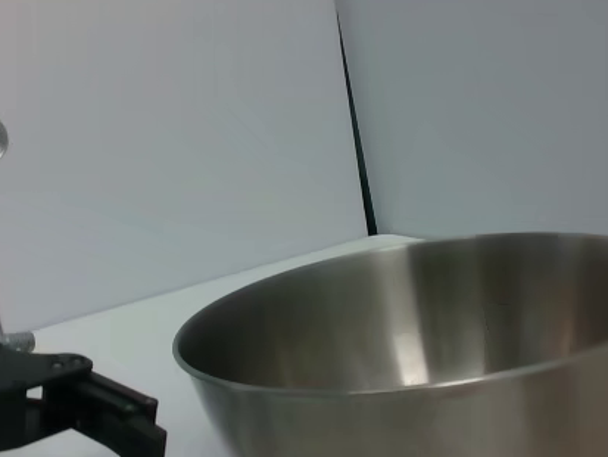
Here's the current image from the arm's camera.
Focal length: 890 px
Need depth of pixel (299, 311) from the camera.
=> About 466 mm from the camera.
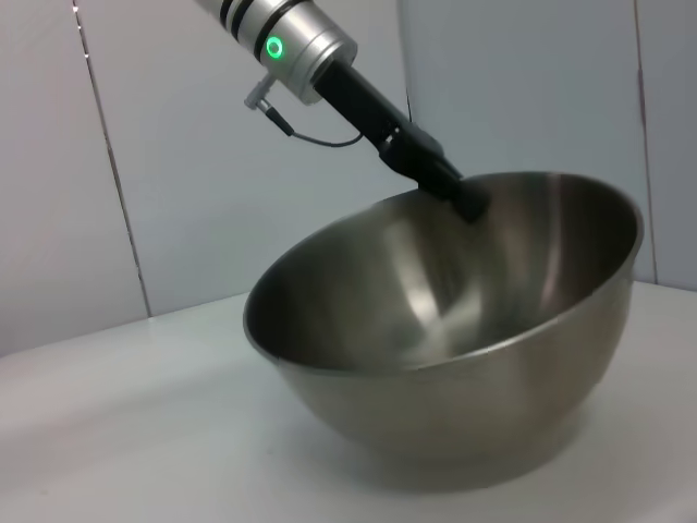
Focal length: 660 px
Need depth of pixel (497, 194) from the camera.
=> About 445 mm from the camera.
